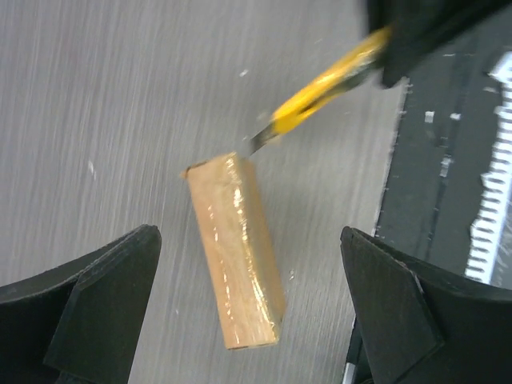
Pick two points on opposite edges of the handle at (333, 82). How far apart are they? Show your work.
Physical size: about 1.4 cm
Edge pixels: (325, 71), (341, 92)
Size in the image = sqrt((341 - 325)^2 + (92 - 71)^2) = 26 px
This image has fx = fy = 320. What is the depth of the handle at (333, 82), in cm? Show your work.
Distance = focal length * physical size / size in the image = 320 * 1.4 / 26 = 17.2 cm
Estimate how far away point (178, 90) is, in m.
0.401
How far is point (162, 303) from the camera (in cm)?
40.6
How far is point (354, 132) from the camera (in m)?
0.365
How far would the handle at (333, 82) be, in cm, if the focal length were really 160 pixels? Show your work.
Distance = focal length * physical size / size in the image = 160 * 1.4 / 26 = 8.6 cm
